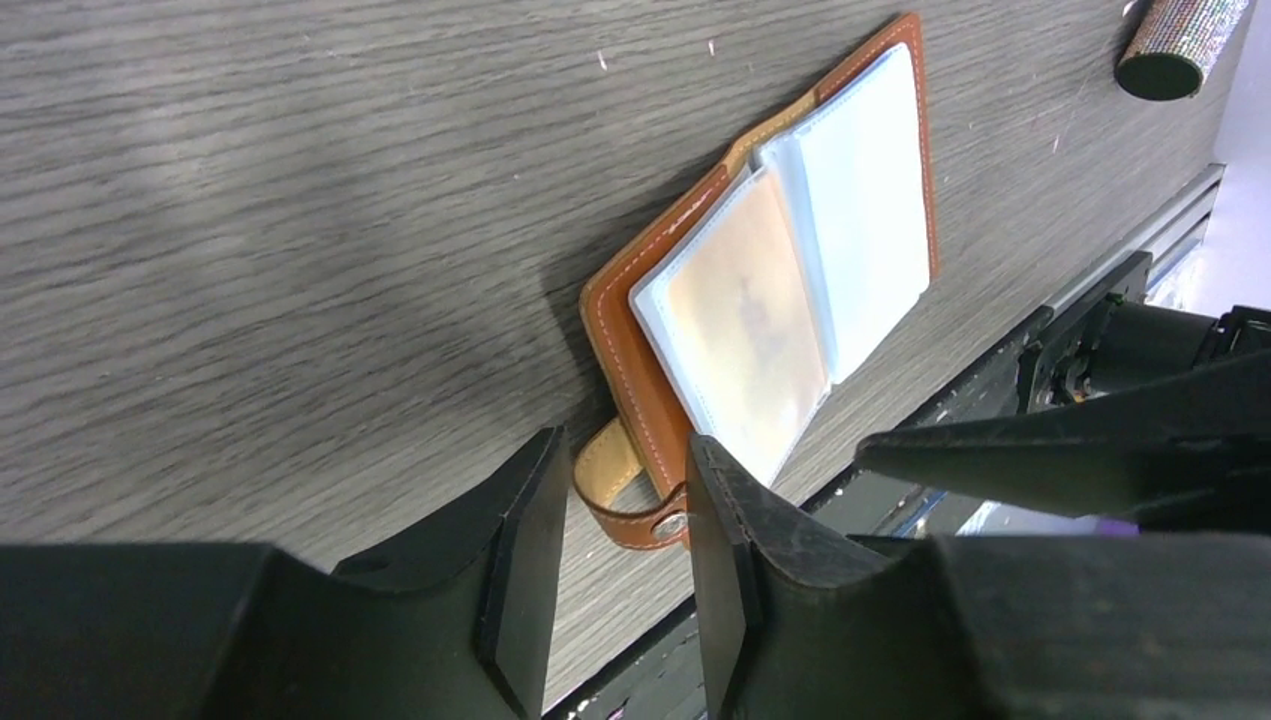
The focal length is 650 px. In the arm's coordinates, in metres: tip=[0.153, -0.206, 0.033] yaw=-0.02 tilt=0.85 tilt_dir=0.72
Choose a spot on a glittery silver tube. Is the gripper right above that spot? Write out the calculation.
Glittery silver tube: at (1184, 30)
Spot straight below the gripper: (564, 411)
Offset right in the picture ≈ 0.356 m
Offset up in the picture ≈ 0.117 m
Picture right, in the arm's axes = (cos(yaw), sin(yaw)) = (cos(-0.02), sin(-0.02)) = (1.000, -0.020)
Picture up, in the arm's axes = (-sin(yaw), cos(yaw)) = (0.020, 1.000)
Move = offset right × picture right + offset up × picture up = 0.356 × (1.000, -0.020) + 0.117 × (0.020, 1.000) = (0.358, 0.110) m
New position = tip + move = (0.153, -0.206) + (0.358, 0.110) = (0.511, -0.096) m
Distance to move = √(0.358² + 0.110²) = 0.375 m
Lined up (within 0.02 m)? 0.375 ≥ 0.02, so no
